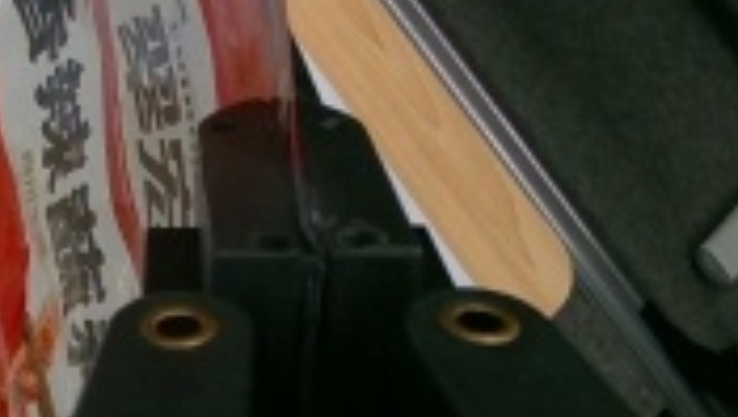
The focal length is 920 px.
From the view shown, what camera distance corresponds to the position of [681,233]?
1.58 metres

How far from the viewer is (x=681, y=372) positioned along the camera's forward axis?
4.690 ft

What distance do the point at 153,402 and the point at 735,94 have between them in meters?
1.83

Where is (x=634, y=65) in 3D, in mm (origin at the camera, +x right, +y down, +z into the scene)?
(441, -248, 1644)

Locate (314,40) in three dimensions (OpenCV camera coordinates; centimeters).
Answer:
(-2.8, -8.6, 46.6)

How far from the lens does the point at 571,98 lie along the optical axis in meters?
1.54

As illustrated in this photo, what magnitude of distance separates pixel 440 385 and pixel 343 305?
15 mm

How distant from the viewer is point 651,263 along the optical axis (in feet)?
5.00

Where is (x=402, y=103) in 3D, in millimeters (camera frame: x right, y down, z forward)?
(16, -55, 483)

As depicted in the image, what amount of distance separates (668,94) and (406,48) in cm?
126.7

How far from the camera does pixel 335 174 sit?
0.305 ft

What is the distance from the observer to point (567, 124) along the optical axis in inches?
59.91

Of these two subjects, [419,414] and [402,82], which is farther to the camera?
[402,82]

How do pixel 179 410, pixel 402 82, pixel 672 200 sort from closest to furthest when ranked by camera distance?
pixel 179 410 < pixel 402 82 < pixel 672 200

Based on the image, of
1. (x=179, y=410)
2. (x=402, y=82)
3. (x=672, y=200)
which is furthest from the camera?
(x=672, y=200)

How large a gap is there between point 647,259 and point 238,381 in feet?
4.98

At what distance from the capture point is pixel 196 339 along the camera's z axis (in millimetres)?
70

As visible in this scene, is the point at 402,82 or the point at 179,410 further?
the point at 402,82

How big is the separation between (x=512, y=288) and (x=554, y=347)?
414 mm

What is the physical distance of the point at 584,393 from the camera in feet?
0.23

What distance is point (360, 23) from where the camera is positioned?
1.591 feet

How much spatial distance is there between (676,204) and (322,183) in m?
1.58
